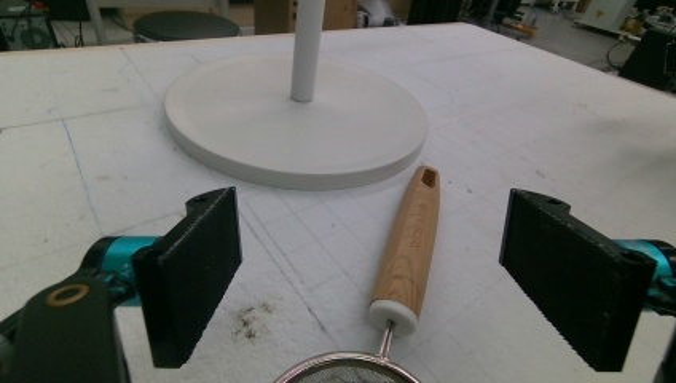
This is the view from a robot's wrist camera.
Would you say the strainer at (399, 272) or the white stand at (294, 120) is farther from the camera?
the white stand
how far away is the point at (569, 310) from the camera in this shot
Report lengths in inches.
about 2.8 in
The point at (458, 294) — depth? Report lengths in inches.
about 6.8 in
